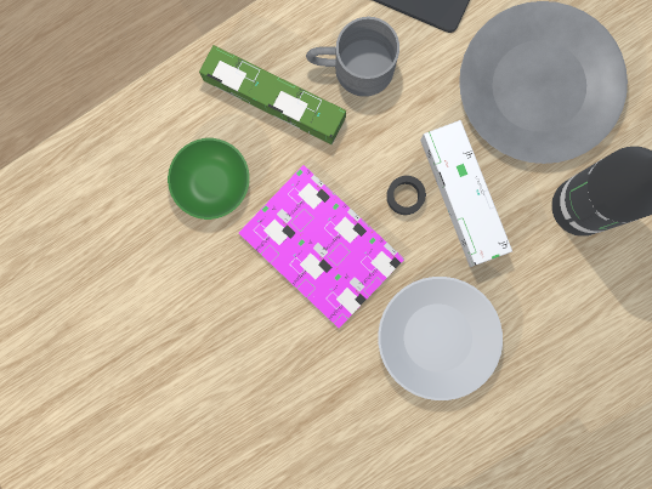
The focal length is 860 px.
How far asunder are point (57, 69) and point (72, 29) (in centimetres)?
10.3

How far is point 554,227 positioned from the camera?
110.1cm

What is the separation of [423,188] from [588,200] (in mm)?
210

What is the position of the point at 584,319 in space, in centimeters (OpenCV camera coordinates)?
(32.1, 9.4, 109.0)

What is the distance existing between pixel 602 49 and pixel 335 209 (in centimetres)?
39.0

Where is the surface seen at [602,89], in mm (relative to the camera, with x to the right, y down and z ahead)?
(347, -195, 1105)

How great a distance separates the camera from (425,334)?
3.558ft

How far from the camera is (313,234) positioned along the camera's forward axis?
1090 millimetres

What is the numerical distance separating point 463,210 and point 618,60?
0.902ft

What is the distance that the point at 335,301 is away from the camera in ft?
3.55

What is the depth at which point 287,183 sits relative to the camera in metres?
1.10

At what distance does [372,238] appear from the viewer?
3.574 ft

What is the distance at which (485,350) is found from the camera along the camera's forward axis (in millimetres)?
1074

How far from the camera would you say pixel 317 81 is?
3.669 ft
